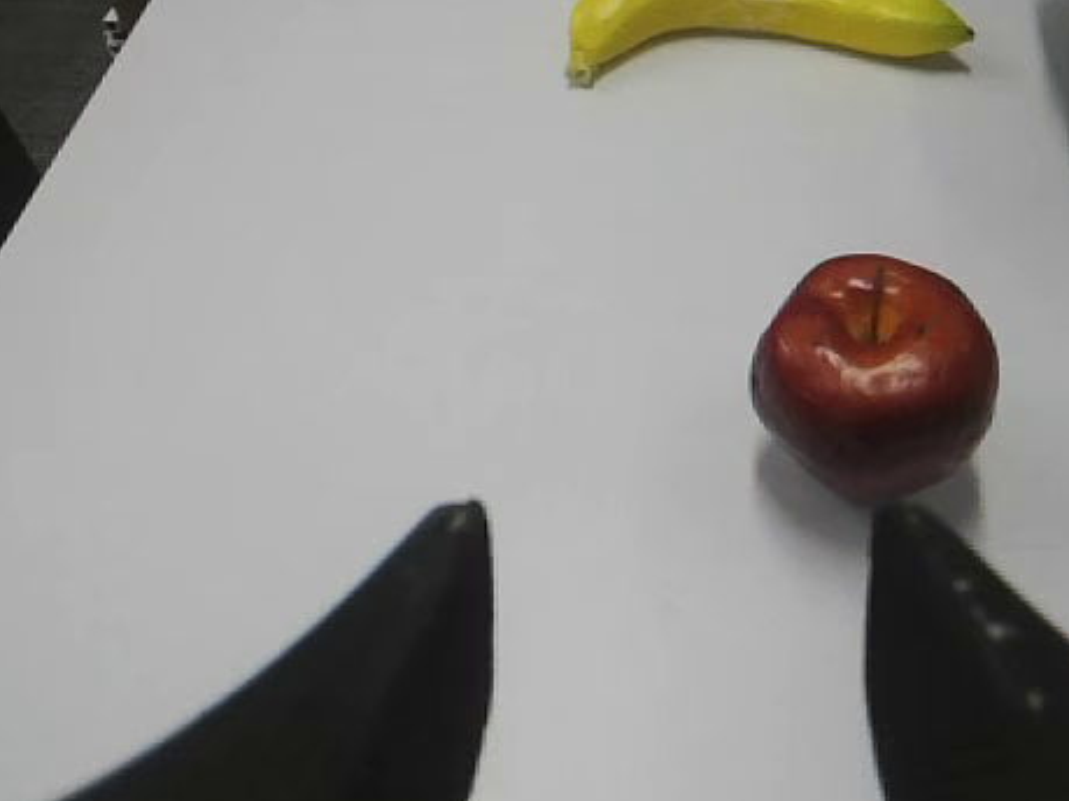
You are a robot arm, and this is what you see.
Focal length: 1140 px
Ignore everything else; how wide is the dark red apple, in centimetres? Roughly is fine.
~7cm
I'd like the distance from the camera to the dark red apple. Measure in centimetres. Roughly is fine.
~32cm
